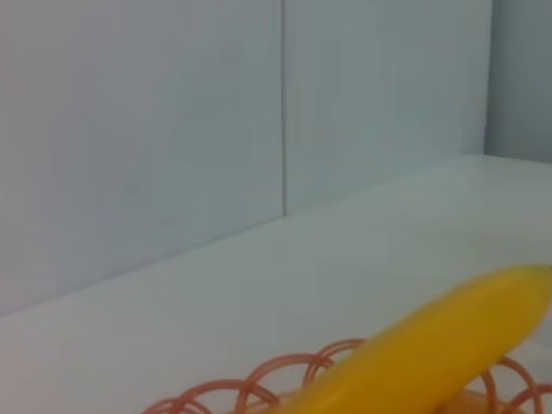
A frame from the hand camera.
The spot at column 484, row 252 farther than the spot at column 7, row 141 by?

132 mm

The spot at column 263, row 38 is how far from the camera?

634 mm

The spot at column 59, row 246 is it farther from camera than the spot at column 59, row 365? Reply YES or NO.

YES

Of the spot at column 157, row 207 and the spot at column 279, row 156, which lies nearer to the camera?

The spot at column 157, row 207

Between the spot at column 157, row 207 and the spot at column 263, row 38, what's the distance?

155 mm

